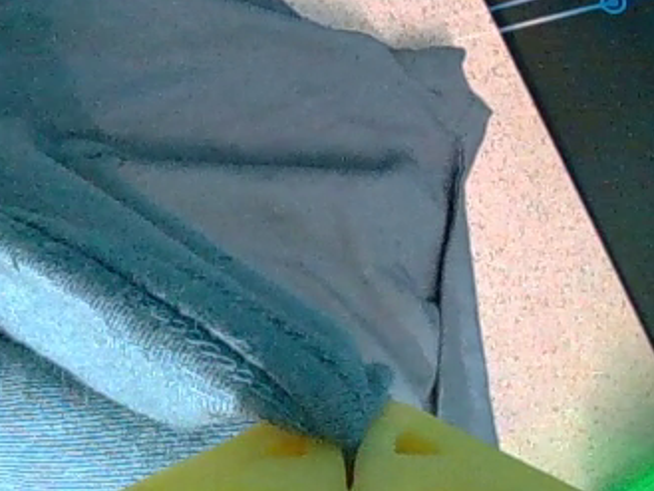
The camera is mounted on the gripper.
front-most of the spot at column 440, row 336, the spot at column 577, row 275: the spot at column 440, row 336
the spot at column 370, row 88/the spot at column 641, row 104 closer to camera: the spot at column 370, row 88
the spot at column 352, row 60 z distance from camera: 427 mm
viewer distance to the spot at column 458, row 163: 493 mm
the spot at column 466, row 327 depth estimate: 489 mm
